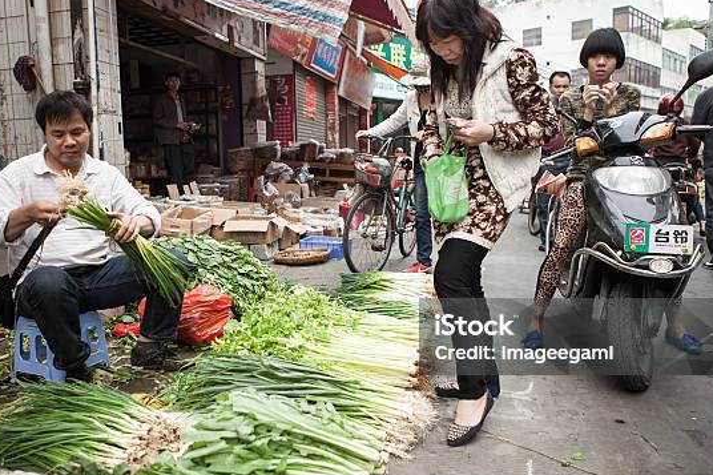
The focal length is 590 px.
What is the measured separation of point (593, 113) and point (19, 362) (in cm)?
372

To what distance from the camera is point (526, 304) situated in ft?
16.2

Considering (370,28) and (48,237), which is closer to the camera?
(48,237)

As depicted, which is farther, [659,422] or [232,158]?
[232,158]

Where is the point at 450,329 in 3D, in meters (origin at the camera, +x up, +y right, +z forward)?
(-0.43, 0.44, 2.80)

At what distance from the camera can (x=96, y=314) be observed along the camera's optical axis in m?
3.19

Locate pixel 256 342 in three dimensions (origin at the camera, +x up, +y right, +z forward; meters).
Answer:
(-0.53, -0.51, 2.98)

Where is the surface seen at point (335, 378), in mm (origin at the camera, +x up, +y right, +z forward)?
(-632, -92, 2636)

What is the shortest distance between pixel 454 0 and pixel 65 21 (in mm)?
5400

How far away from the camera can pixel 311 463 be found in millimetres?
1998

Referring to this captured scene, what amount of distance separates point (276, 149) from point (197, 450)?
10180mm

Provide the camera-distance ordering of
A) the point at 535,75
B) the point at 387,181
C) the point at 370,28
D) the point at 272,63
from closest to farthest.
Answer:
the point at 535,75 < the point at 387,181 < the point at 370,28 < the point at 272,63

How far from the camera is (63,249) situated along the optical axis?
10.2 ft

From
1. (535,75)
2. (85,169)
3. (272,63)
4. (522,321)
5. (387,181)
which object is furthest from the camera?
(272,63)

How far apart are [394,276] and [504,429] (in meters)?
1.79

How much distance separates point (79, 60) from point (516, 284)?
16.8ft

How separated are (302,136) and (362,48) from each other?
12.6 ft

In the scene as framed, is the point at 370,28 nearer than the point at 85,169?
No

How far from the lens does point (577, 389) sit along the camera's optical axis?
10.8 ft

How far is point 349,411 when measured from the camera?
2493mm

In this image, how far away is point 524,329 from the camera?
14.1 ft

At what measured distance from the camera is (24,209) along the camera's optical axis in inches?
106

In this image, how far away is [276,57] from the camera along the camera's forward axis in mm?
15347
